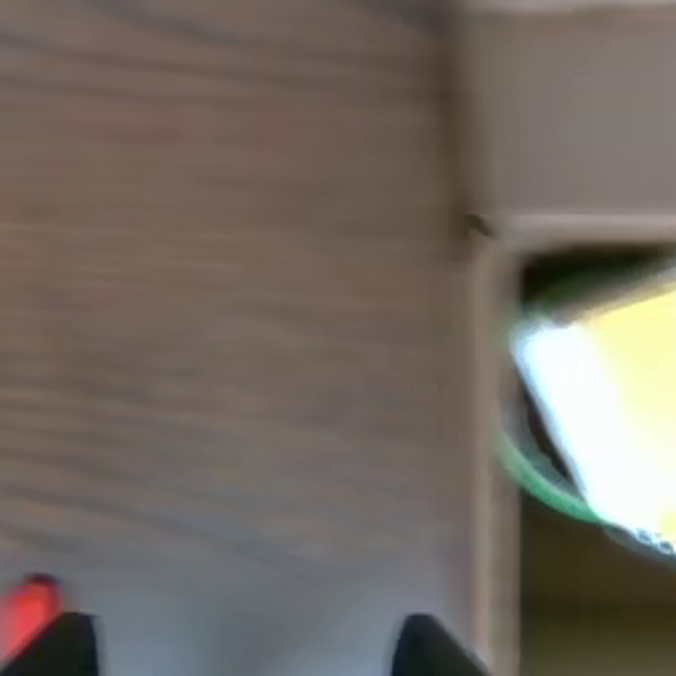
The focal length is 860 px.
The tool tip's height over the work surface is 10.3 in.
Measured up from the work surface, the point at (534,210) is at 3.6 in.
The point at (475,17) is 0.0 in above the work surface.
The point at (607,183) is 3.3 in above the work surface.
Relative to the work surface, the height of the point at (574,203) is 3.5 in.
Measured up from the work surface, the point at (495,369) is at 4.0 in.
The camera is 14.1 in above the work surface.
